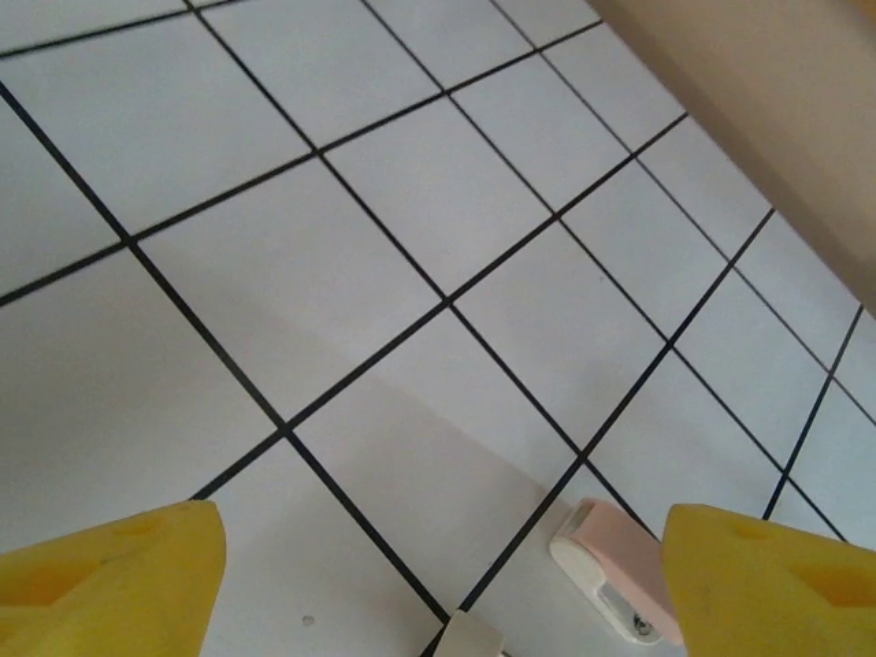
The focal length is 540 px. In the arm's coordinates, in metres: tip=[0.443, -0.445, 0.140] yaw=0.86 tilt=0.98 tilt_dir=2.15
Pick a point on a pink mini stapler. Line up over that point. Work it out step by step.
Pink mini stapler: pixel (600, 546)
Going straight down, the gripper lands at: (306, 566)
Error right in the image ~ 0.109 m
Error up in the image ~ 0.008 m
Image right, in the arm's axes = (cos(yaw), sin(yaw)) = (cos(0.86), sin(0.86)) = (0.652, 0.758)
Image up, in the arm's axes = (-sin(yaw), cos(yaw)) = (-0.758, 0.652)
Move = error right * image right + error up * image up = 0.109 * (0.652, 0.758) + 0.008 * (-0.758, 0.652) = (0.065, 0.088) m
New position = tip + move = (0.443, -0.445) + (0.065, 0.088) = (0.508, -0.357) m
Length of the move = sqrt(0.065**2 + 0.088**2) = 0.109 m
Lined up before the move (within 0.02 m)? 0.109 >= 0.02, so no
